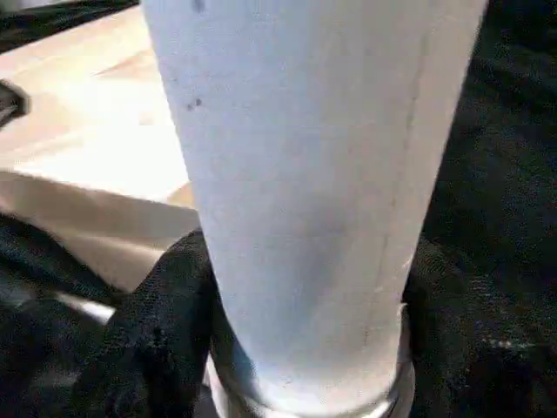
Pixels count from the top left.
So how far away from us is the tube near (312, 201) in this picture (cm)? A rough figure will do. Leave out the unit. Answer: 5
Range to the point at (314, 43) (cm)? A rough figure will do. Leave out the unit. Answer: 4
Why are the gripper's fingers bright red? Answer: They aren't red; the gripper's fingers are black.
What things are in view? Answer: A pale cylinder, black gripper fingers, a light wooden surface, dark material
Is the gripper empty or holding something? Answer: It appears to be holding a pale cylindrical object.
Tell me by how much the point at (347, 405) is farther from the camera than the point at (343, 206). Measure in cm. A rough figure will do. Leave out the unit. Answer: 3
